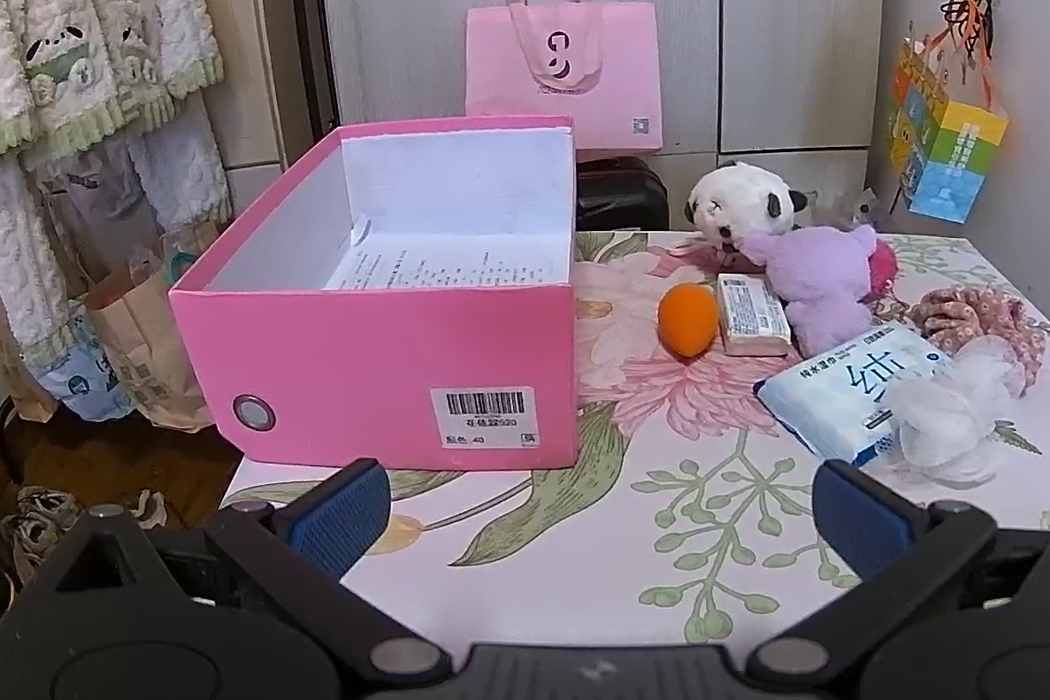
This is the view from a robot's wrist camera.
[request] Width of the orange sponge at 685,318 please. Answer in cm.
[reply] I'd say 3.9 centimetres.
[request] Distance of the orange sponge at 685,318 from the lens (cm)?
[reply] It's 40.9 centimetres away.
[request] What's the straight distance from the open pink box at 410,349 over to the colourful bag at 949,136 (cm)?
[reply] About 83.2 centimetres apart.
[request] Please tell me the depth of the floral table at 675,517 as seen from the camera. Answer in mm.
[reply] Close to 305 millimetres.
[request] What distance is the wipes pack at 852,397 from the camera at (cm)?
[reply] About 35.4 centimetres from the camera.
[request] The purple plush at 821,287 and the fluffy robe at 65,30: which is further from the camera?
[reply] That would be the fluffy robe.
